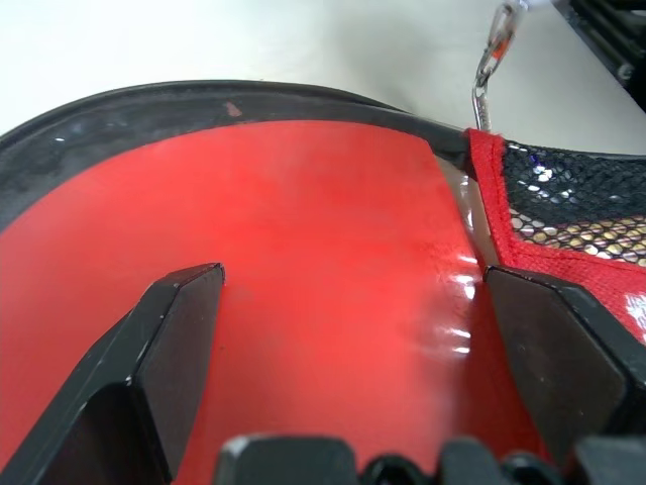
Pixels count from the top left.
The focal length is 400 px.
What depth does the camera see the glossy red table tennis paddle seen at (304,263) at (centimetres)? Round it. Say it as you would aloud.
Eleven centimetres.

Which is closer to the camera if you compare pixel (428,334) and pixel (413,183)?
Pixel (428,334).

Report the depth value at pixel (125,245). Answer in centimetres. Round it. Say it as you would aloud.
Eleven centimetres.

